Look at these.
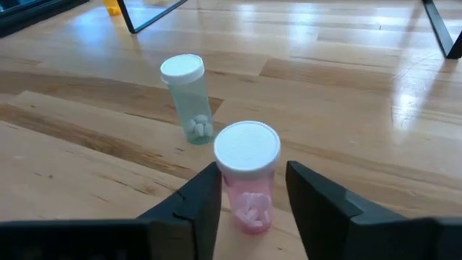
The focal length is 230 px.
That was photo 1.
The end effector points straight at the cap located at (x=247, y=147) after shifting 6 mm left and 18 mm up.
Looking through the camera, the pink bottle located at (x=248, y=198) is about 100 mm away.
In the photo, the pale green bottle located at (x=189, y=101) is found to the left of the gripper.
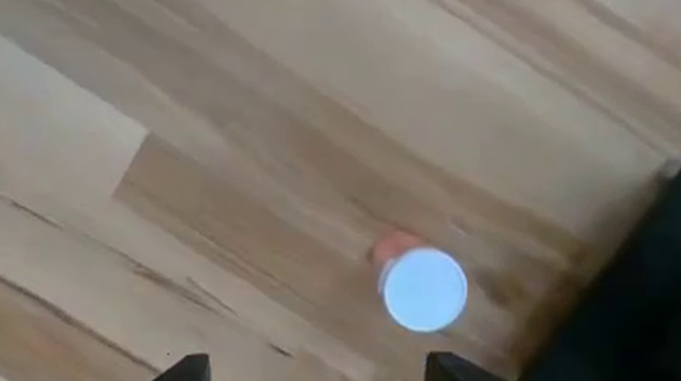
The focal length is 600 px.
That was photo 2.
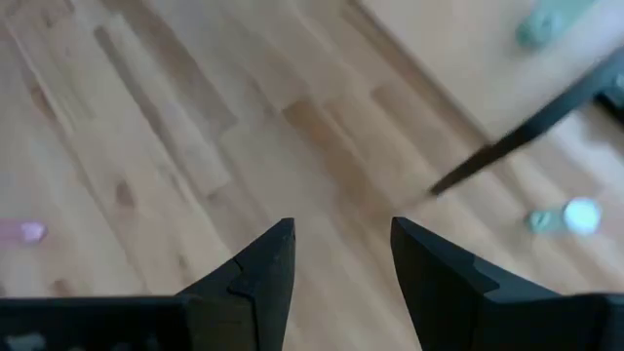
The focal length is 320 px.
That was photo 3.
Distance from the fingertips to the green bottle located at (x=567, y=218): 320 mm.
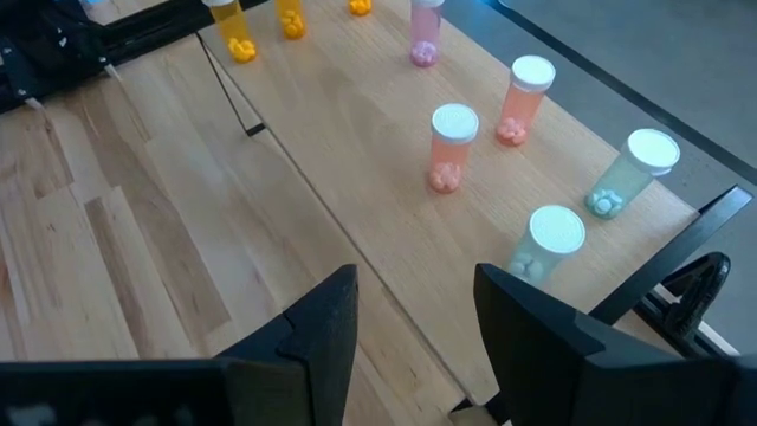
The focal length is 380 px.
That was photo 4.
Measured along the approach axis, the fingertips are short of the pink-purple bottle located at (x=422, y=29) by 236 mm.
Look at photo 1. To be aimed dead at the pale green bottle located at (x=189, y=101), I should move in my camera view up.
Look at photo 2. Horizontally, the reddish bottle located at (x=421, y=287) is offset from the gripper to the right.
